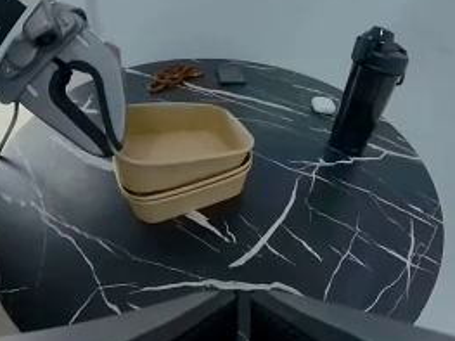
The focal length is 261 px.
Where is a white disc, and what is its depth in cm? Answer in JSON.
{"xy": [322, 104], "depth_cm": 55.7}
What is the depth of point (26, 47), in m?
0.17
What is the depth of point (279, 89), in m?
0.64
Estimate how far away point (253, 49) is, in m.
0.77
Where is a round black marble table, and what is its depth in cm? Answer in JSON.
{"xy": [354, 231], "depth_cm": 32.5}
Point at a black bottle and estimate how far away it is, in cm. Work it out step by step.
Pixel: (363, 91)
Edge pixels: (345, 86), (389, 98)
Span in pixels = √((389 - 345)² + (98 - 86)²) = 46 px
Real span ≈ 7.2 cm
Depth = focal length × real span / span in pixels = 261 × 7.2 / 46 = 40.9 cm
